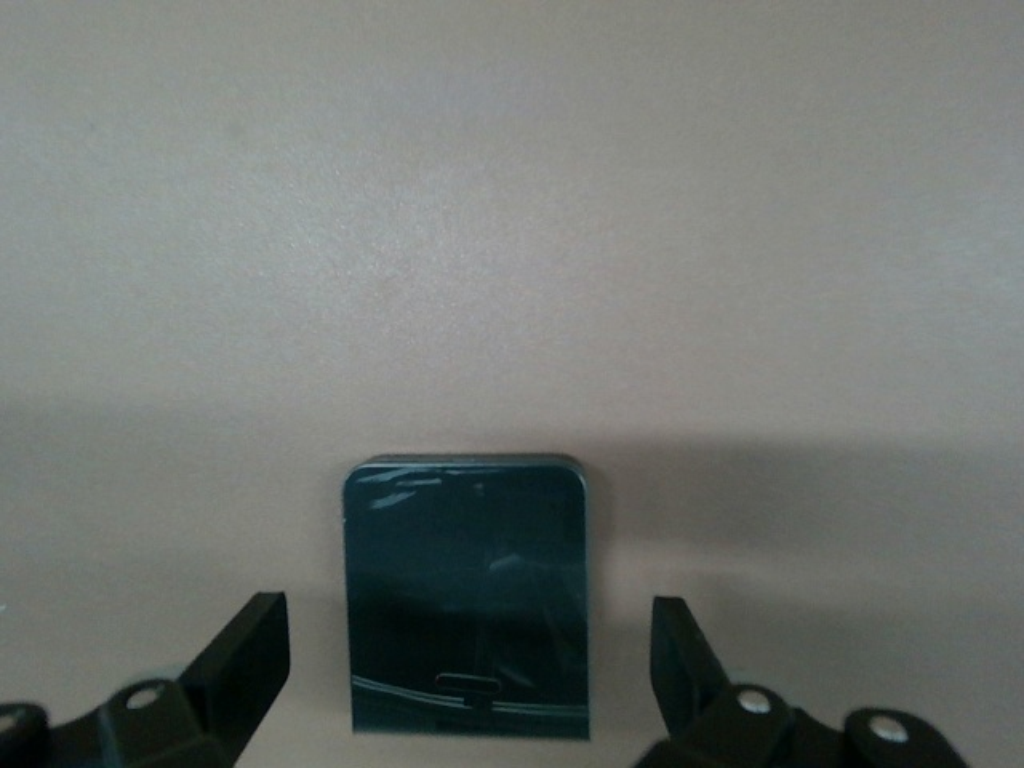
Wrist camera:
**Question:** How wide is the phone located at (464, 544), for grasping purposes? No need to be exact.
**Answer:** 7 centimeters

**Question:** If I'm looking through this camera, how far away is the phone located at (464, 544)? No need to be exact.
**Answer:** 18 centimeters

